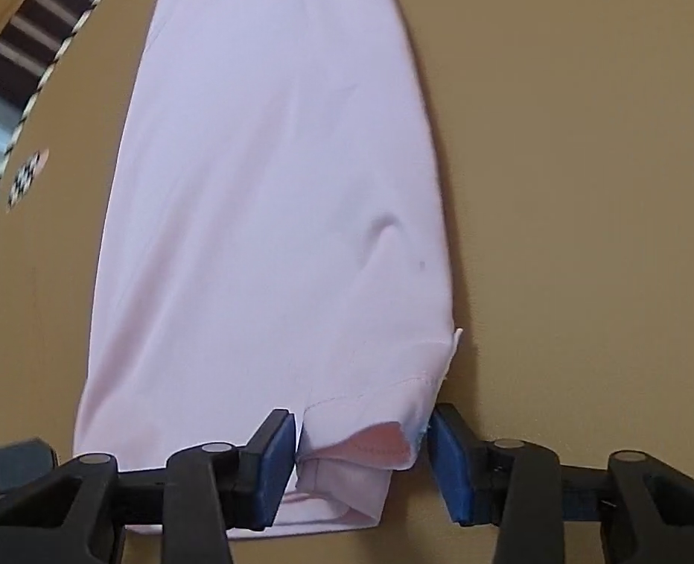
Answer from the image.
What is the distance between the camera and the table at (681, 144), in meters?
0.187 m

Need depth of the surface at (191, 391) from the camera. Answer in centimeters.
23.2 cm

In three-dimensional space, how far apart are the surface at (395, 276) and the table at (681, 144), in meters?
0.129 m

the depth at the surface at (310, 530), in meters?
0.206 m

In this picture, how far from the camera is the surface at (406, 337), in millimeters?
187 mm

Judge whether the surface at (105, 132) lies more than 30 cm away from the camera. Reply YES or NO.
YES

